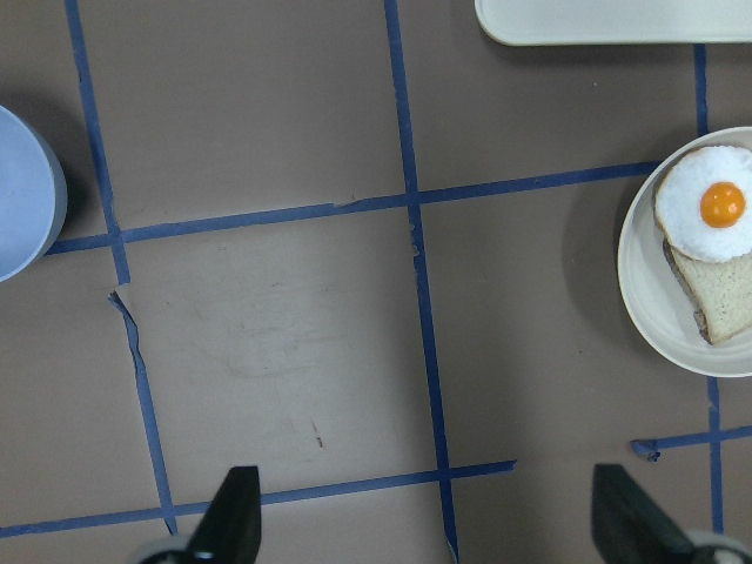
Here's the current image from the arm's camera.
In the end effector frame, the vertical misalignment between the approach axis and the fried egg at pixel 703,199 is 9.3 cm up.
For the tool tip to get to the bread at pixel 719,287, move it 26.0 cm right, 2.3 cm up and 28.5 cm forward.
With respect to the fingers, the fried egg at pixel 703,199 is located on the right.
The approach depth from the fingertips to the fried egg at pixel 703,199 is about 27.2 cm.
